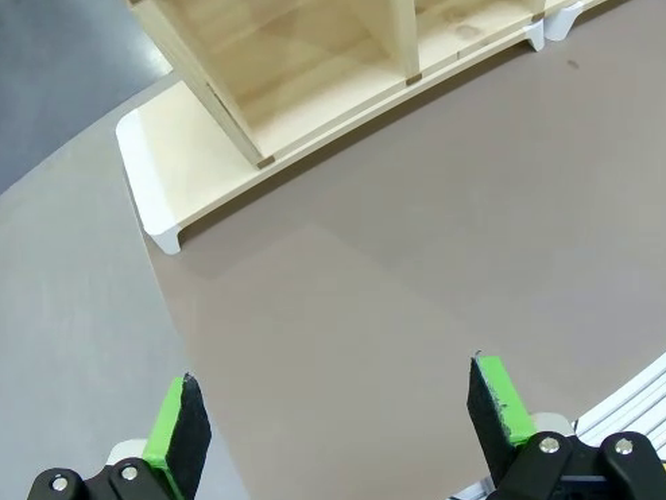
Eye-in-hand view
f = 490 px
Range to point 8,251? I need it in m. roughly 1.641 metres
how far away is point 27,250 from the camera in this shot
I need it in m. roughly 1.619 metres
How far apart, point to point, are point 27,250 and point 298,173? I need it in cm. roughly 153.1 centimetres
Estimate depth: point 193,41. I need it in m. roughly 0.409 metres
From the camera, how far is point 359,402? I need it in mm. roughly 502 millimetres
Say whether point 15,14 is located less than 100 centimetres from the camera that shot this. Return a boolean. false
